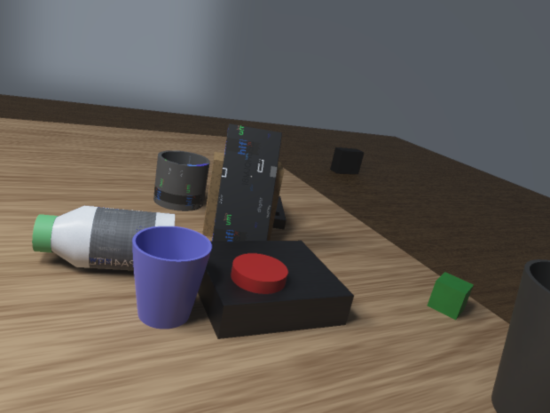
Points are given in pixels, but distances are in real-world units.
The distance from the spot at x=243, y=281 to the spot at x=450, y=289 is 200mm.
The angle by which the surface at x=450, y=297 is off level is 90 deg.
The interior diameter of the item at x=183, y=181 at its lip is 53mm.
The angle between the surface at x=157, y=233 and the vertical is 6 deg.
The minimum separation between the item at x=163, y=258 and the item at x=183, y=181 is 174mm.
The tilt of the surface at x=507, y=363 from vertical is 7 deg.
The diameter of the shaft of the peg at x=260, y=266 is 44mm.
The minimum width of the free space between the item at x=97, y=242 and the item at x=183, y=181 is 110mm.
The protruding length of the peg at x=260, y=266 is 10mm.
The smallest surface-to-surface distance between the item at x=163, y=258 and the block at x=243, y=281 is 8mm.
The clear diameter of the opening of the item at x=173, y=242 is 51mm.
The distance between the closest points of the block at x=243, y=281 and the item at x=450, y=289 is 102mm.
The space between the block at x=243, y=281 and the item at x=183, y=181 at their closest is 133mm.
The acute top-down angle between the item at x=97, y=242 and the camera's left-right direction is 12 deg.
